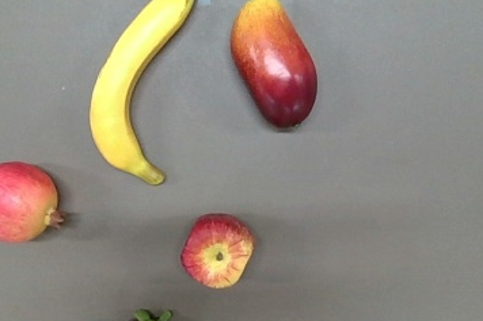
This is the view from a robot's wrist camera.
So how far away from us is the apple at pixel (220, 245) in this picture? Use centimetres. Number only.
48.6

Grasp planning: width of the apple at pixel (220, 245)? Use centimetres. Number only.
5.8

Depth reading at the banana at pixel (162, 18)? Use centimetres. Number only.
47.6

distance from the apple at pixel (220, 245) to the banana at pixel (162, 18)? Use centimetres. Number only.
21.4

